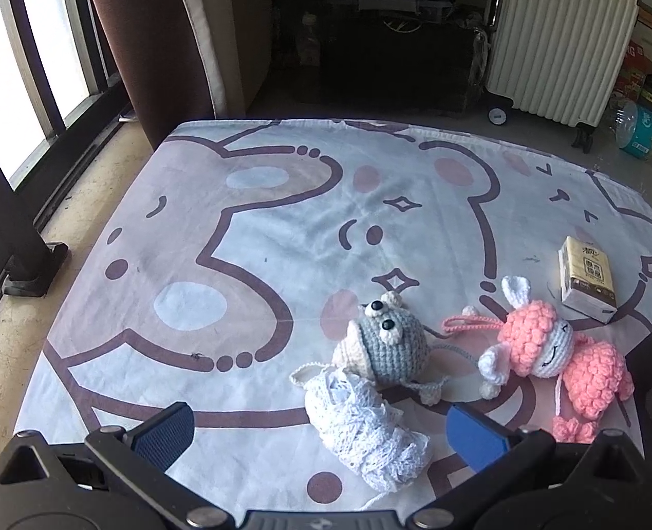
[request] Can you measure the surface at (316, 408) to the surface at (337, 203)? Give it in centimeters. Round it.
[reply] 21 cm
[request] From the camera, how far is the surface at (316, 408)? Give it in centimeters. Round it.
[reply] 21 cm
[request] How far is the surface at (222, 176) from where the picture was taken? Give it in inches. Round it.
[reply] 16 in
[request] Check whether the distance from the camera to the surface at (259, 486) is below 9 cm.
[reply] no
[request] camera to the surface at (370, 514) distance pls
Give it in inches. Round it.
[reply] 2 in
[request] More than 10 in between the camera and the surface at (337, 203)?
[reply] yes
